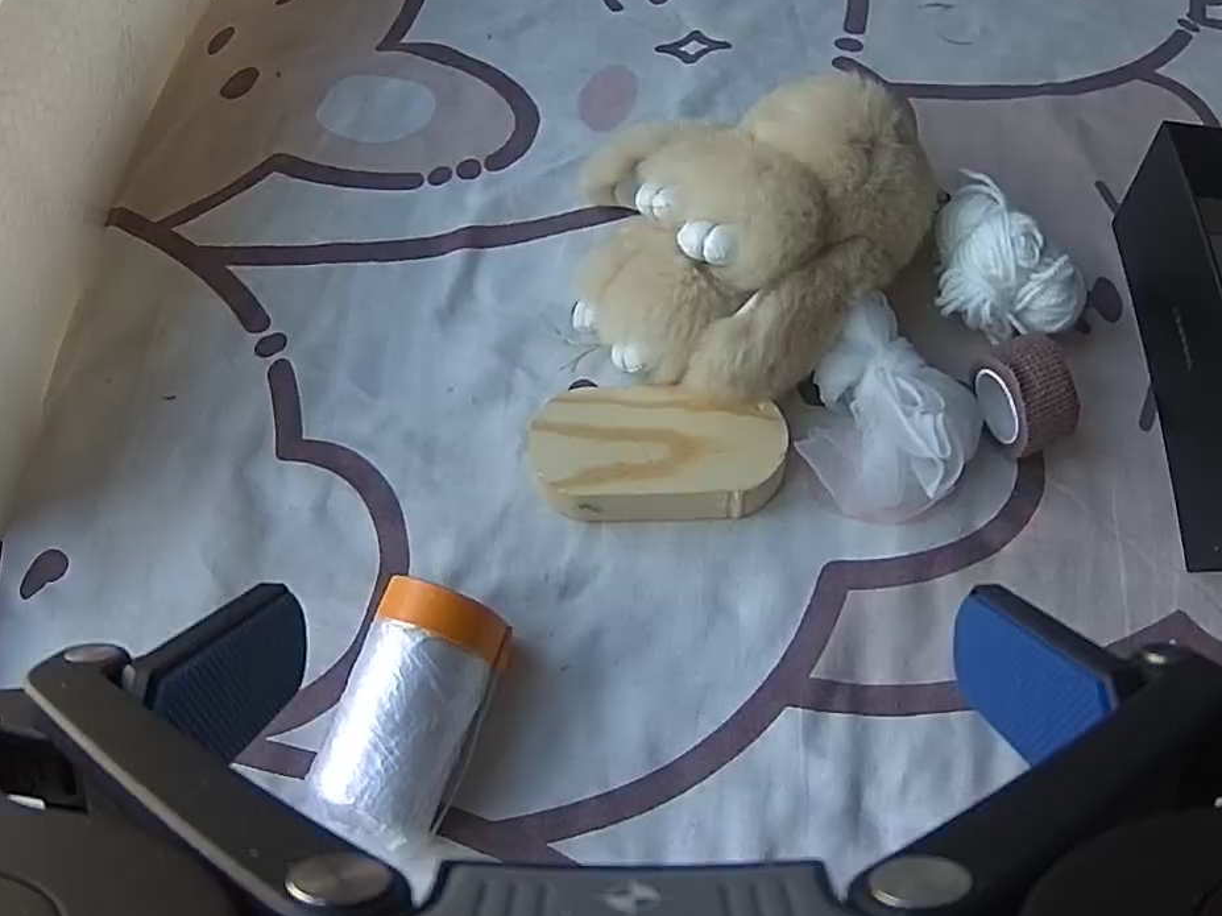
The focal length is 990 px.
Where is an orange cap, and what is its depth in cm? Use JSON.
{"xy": [443, 614], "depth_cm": 30.5}
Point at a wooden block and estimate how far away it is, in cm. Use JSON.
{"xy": [659, 459], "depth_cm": 34.7}
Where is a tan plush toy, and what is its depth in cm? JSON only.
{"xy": [765, 235], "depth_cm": 34.1}
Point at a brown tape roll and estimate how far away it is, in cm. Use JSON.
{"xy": [1035, 413], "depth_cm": 33.5}
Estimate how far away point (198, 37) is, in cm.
53.6
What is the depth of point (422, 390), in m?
0.392
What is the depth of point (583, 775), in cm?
31.0
